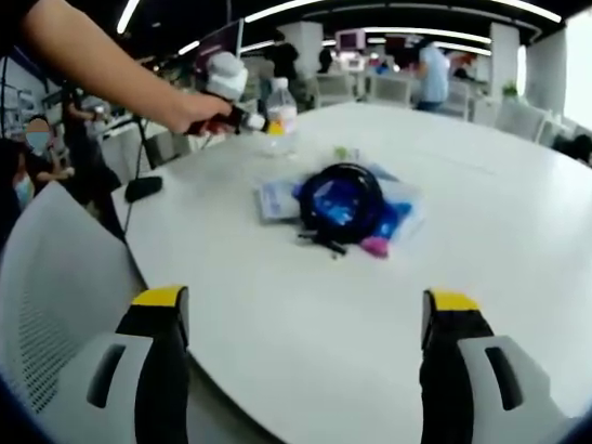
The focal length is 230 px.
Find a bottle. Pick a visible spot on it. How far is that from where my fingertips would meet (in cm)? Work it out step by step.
Where the fingertips would meet: at (320, 283), depth ≈ 12.8 cm
Bottle: at (280, 105), depth ≈ 46.4 cm
Ahead = object depth − fingertip depth = 46.4 − 12.8 = 33.6 cm
Right of the fingertips ≈ -5.4 cm
Down from the fingertips ≈ -23.5 cm
Straight-line distance = √(ahead² + right² + down²) = √(33.6² + (-5.4)² + (-23.5)²) = 41.4 cm
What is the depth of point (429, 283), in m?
0.199
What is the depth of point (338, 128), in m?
0.709
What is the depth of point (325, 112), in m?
0.954
